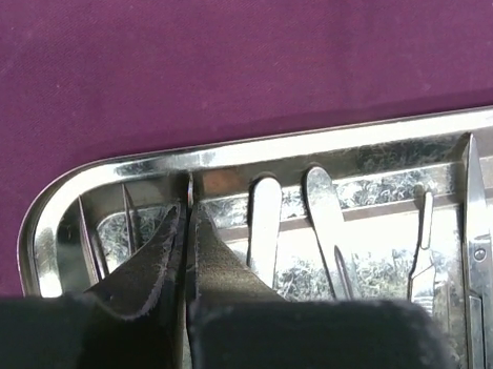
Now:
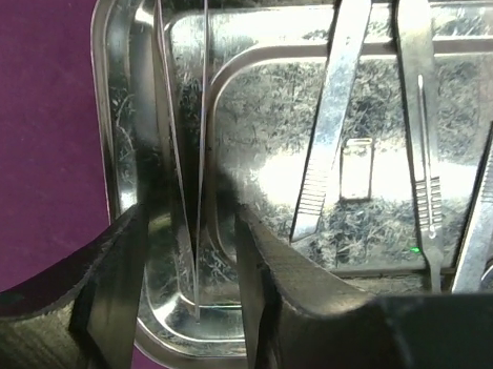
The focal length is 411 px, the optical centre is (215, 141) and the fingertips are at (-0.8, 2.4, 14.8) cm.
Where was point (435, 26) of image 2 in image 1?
[342, 199]
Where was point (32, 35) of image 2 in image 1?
out of view
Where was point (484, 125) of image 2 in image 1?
[402, 279]
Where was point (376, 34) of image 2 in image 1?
[291, 212]
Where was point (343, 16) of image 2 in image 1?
[257, 200]
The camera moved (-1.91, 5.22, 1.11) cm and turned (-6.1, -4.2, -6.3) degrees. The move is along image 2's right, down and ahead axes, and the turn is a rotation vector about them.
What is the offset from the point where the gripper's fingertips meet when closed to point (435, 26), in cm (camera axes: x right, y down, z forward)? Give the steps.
Same point in image 1: (342, 199)
Lens distortion: small
With the camera's turn undone = (342, 199) rotated by (6.1, 4.2, 6.3) degrees = (369, 171)
Disparity in y = 171 - 26 = 145 px
Pixels from centre = 171 - 141 = 30 px
Depth = (focal length × move down - pixels from centre × move ahead) / disparity = (411 × 5.22 - 30 × 1.11) / 145 = (2145.42 - 33.3) / 145 = 2112.12 / 145 = 14.6 cm
Right of the camera = (x - centre x) × depth / focal length = (435 - 215) × 14.6 / 411 = 7.8 cm
Down from the camera = (y - centre y) × depth / focal length = (26 - 141) × 14.6 / 411 = -4.1 cm
From the fingertips = (right, down, depth) - fingertips = (7.8, -4.1, 14.6) - (-0.8, 2.4, 14.8) = (8.6, -6.5, -0.2) cm
Between the fingers? no
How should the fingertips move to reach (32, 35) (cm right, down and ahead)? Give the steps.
Same point in image 1: out of view, so can't triangulate
Depth ≈ 14.3 cm
Right of the camera = (x - centre x) × depth / focal length = (32 - 215) × 14.3 / 411 = -6.4 cm
Down from the camera = (y - centre y) × depth / focal length = (35 - 141) × 14.3 / 411 = -3.7 cm
From the fingertips = (right, down, depth) - fingertips = (-6.4, -3.7, 14.3) - (-0.8, 2.4, 14.8) = (-5.6, -6.1, -0.5) cm
Between the fingers? no
